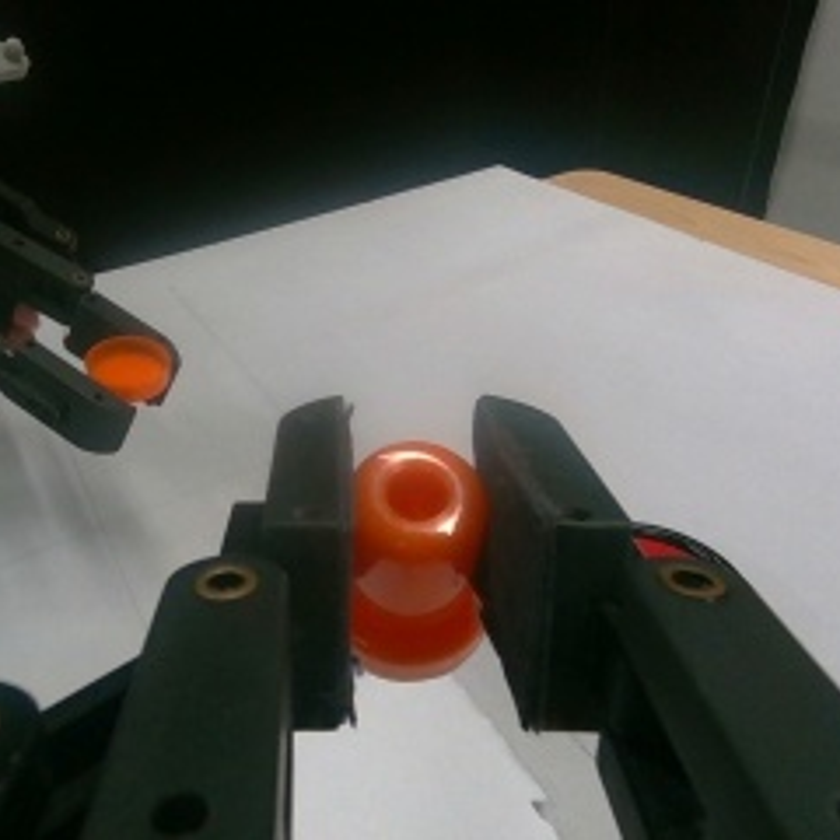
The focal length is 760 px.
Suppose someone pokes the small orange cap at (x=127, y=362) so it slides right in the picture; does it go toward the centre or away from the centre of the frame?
Toward the centre.
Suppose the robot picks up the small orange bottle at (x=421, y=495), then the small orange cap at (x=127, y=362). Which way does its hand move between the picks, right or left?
Left.
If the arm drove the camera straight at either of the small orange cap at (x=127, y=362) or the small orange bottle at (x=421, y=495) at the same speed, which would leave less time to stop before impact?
The small orange bottle.
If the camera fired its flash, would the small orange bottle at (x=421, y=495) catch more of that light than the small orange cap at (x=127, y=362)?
Yes.
